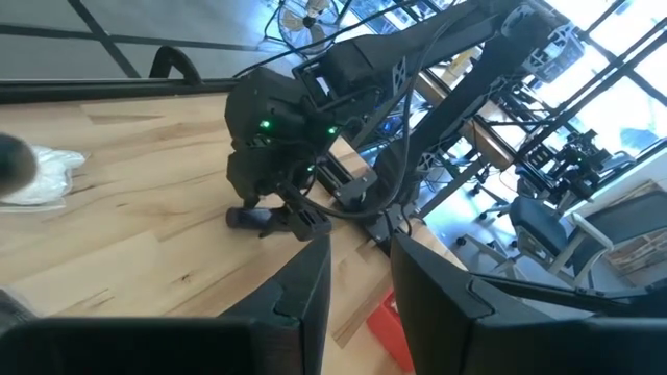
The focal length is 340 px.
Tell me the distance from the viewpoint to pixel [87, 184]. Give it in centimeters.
39.5
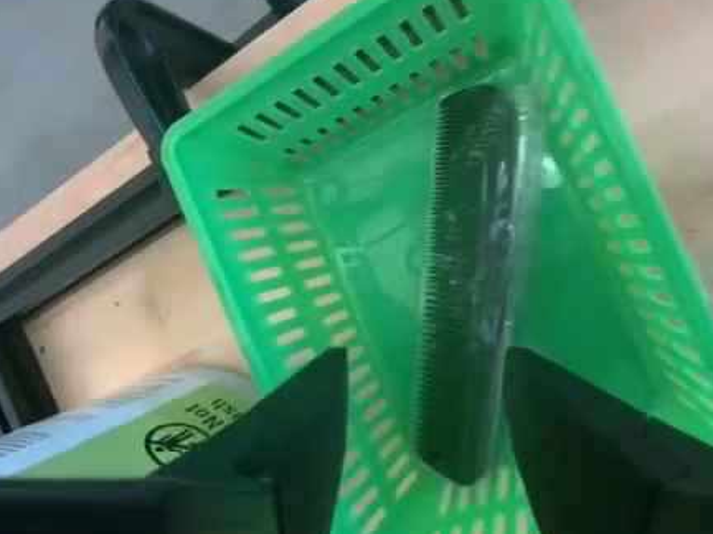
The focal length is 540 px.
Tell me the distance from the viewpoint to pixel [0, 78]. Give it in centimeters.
145.1
